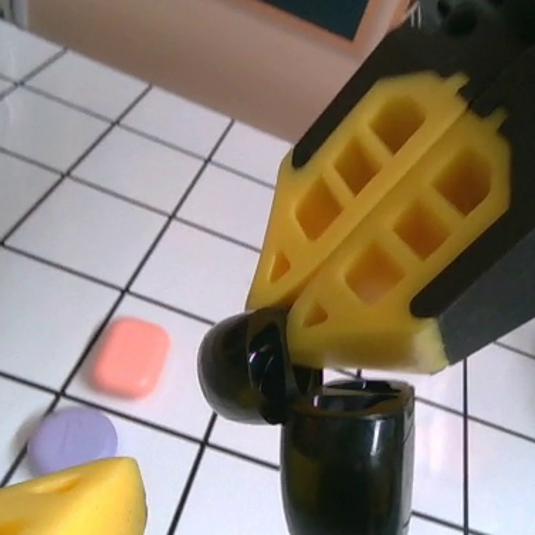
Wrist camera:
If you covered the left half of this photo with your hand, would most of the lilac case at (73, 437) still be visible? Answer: no
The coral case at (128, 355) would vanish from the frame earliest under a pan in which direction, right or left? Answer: right
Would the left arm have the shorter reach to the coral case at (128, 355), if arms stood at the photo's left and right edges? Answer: yes
